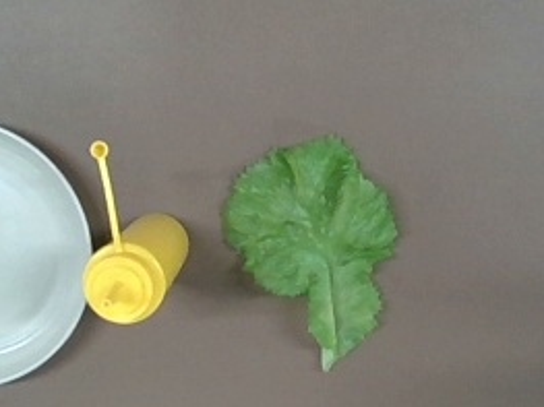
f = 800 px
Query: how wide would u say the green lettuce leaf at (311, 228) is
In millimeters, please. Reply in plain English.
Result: From the image, the width of the green lettuce leaf at (311, 228) is estimated at 109 millimetres.
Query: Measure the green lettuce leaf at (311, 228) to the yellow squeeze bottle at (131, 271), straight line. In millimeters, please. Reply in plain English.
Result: A string stretched from the green lettuce leaf at (311, 228) to the yellow squeeze bottle at (131, 271) would measure 170 millimetres.
